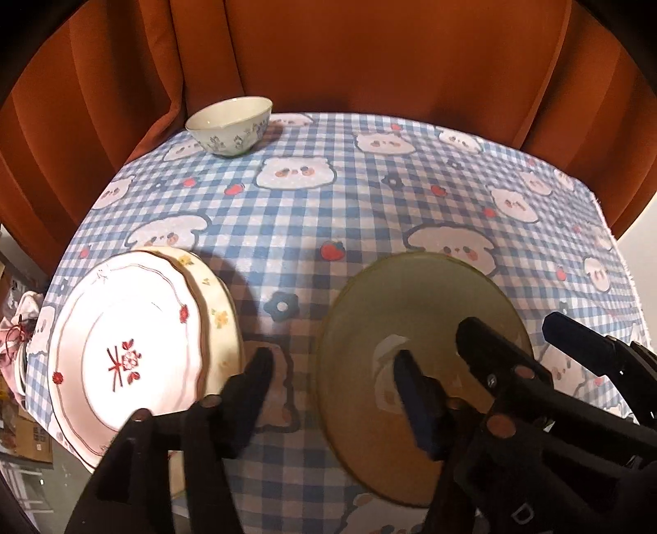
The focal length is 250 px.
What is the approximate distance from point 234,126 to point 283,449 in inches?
13.29

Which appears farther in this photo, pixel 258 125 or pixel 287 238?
pixel 258 125

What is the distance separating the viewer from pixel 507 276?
236 millimetres

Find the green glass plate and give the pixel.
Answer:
(411, 312)

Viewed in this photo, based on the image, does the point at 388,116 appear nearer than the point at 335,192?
No

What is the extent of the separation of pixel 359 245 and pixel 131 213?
12.39 inches

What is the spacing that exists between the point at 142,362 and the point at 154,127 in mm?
447

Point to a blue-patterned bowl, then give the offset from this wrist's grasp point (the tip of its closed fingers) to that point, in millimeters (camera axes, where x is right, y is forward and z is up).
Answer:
(230, 125), offset (-122, 113, 230)

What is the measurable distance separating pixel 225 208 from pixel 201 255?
0.224 ft

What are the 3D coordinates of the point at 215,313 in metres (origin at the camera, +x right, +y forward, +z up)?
(-0.077, 0.154, -0.017)

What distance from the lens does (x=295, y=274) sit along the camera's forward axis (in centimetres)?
22.3

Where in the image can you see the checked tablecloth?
(370, 214)

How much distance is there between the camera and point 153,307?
159 mm

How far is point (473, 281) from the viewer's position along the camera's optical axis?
129mm

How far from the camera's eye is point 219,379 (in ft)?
0.439

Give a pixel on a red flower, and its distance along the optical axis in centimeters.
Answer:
(129, 344), 15.2 centimeters

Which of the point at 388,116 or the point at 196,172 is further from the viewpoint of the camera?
the point at 388,116

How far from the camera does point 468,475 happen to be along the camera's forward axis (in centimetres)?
4.1

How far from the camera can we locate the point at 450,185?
310 mm

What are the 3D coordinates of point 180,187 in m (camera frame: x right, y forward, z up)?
(-0.209, 0.286, 0.138)

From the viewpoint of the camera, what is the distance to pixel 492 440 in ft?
0.135
